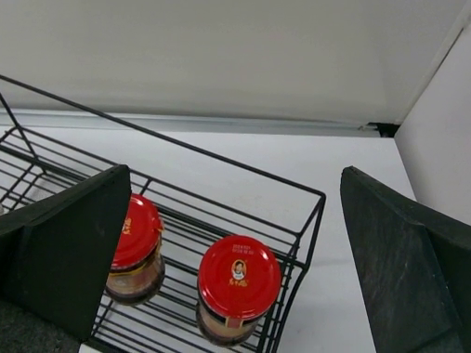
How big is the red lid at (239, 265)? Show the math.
Actual span ≈ 6.4 cm
Edges: (239, 236), (239, 319)
Apparent span = 319 - 236 = 83 px
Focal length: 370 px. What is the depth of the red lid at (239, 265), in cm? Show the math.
Distance from the camera = focal length * actual span / apparent span = 370 * 6.4 / 83 = 28.5 cm
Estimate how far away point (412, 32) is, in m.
0.592
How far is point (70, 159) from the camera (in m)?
0.643
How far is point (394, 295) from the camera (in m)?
0.093
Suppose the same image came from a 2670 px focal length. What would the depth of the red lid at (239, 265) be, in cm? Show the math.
Distance from the camera = focal length * actual span / apparent span = 2670 * 6.4 / 83 = 205.9 cm
